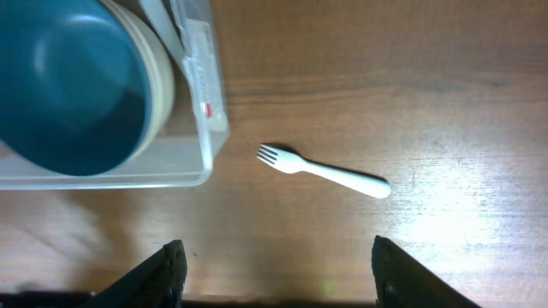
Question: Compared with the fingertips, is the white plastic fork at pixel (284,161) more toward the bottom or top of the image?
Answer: Top.

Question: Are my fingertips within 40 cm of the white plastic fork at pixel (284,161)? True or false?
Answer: True.

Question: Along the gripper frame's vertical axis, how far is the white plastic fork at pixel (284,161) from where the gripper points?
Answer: 7.2 cm down.

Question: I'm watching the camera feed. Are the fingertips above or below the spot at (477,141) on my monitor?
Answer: Below.

